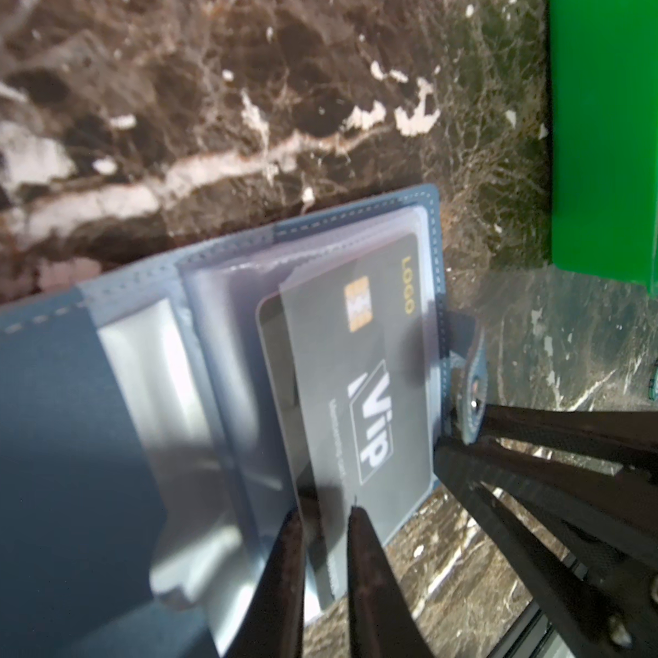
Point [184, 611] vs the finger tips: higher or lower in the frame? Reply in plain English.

Point [184, 611] is lower in the frame.

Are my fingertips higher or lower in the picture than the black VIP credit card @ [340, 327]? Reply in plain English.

The fingertips are lower in the picture.

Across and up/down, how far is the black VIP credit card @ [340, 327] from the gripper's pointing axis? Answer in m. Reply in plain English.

You'd move 0.005 meters to the right and 0.046 meters up.

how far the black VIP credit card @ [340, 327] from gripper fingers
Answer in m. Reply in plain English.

approx 0.049 meters

